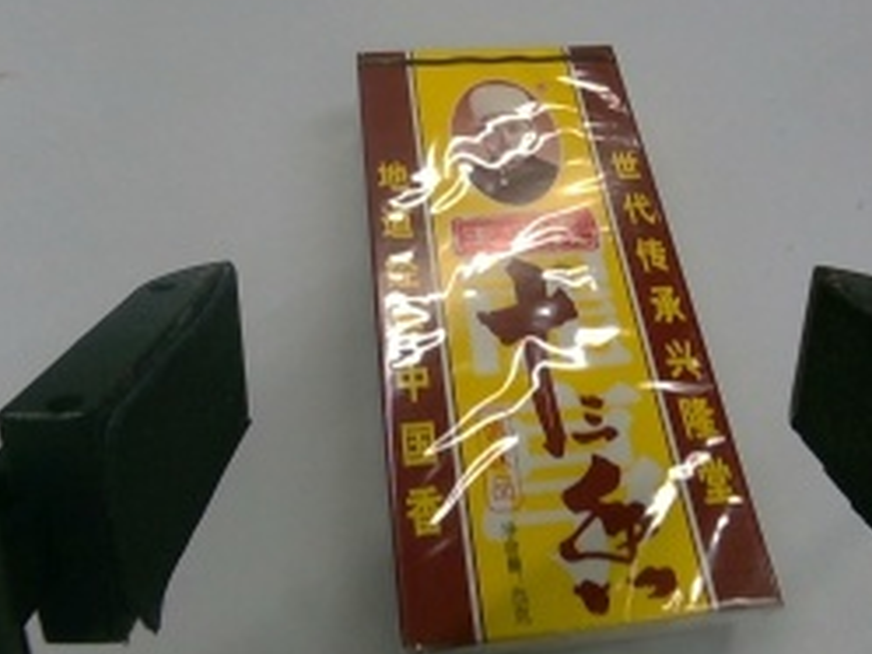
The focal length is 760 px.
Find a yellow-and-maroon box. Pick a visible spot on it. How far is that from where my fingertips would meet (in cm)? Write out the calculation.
Where the fingertips would meet: pixel (513, 316), depth ≈ 11.4 cm
Yellow-and-maroon box: pixel (576, 519), depth ≈ 11.9 cm
Forward = object depth − fingertip depth = 11.9 − 11.4 = 0.5 cm
Right of the fingertips ≈ 1.0 cm
Down from the fingertips ≈ 3.2 cm
Distance = √(forward² + right² + down²) = √(0.5² + 1.0² + 3.2²) = 3.4 cm
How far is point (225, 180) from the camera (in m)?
0.176
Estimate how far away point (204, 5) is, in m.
0.205
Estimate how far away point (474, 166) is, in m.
0.153
